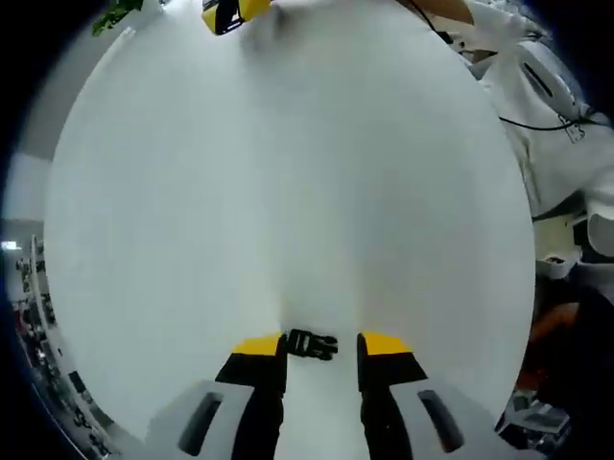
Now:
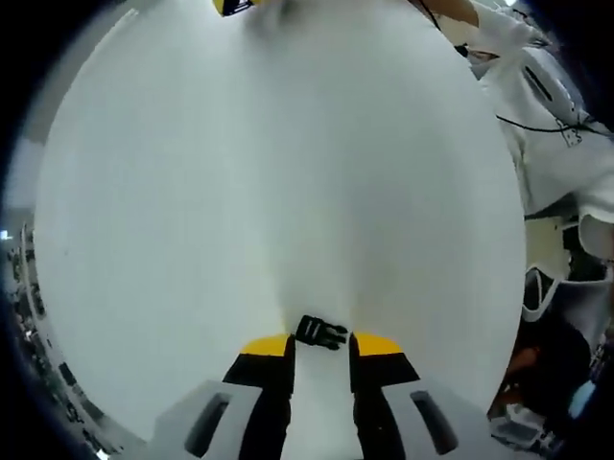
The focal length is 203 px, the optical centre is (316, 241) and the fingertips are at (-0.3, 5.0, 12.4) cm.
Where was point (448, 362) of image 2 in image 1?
[457, 359]
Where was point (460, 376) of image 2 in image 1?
[470, 372]
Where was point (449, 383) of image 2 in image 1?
[459, 379]
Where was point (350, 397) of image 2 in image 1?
[358, 396]
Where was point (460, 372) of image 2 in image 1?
[471, 368]
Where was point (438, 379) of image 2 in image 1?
[447, 377]
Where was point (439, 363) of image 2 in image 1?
[450, 361]
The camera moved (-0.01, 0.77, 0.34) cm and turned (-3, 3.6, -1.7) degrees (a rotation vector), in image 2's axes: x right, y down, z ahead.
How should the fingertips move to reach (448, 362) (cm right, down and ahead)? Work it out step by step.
In image 1: (457, 359)
Lens distortion: too large to triangulate
Depth ~ 13.2 cm
Right of the camera ~ 12.1 cm
Down from the camera ~ 11.1 cm
From the fingertips = (right, down, depth) - fingertips = (12.1, 11.1, 13.2) - (-0.3, 5.0, 12.4) = (12.4, 6.1, 0.8) cm
Would closing now pinch that exact spot? no
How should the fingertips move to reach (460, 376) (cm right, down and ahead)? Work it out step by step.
In image 1: (470, 372)
Lens distortion: too large to triangulate
Depth ~ 13.4 cm
Right of the camera ~ 14.8 cm
Down from the camera ~ 13.8 cm
From the fingertips = (right, down, depth) - fingertips = (14.8, 13.8, 13.4) - (-0.3, 5.0, 12.4) = (15.1, 8.8, 1.0) cm
Would closing now pinch that exact spot? no
